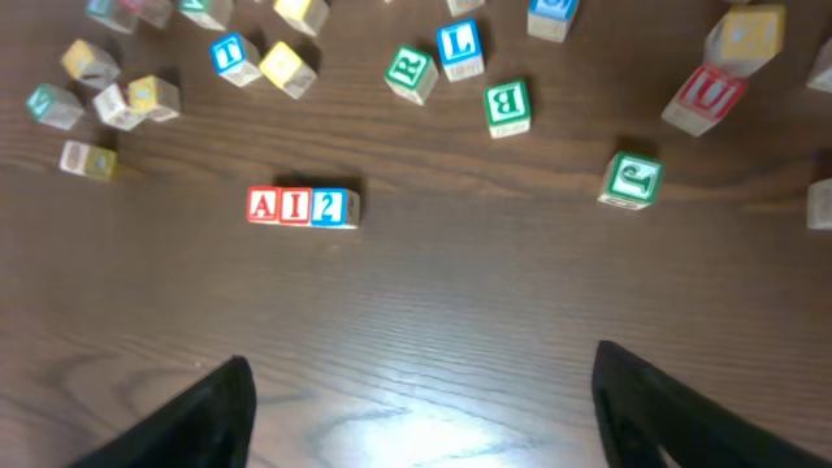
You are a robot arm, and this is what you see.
Q: hmm, the yellow block seen at (281, 64)... left of my hand or right? Answer in a sentence.
A: Relative to the end effector, the yellow block seen at (281, 64) falls on the left.
Q: Distance of the wooden block seen at (411, 77) from the gripper fingertips? Give it in meters. Answer in a sentence.
A: The distance separating the wooden block seen at (411, 77) from the fingertips is 0.279 m.
Q: How much distance separates the camera from the yellow block seen at (281, 64)? Give it in meters. Answer in a sentence.
A: The depth of the yellow block seen at (281, 64) is 0.357 m.
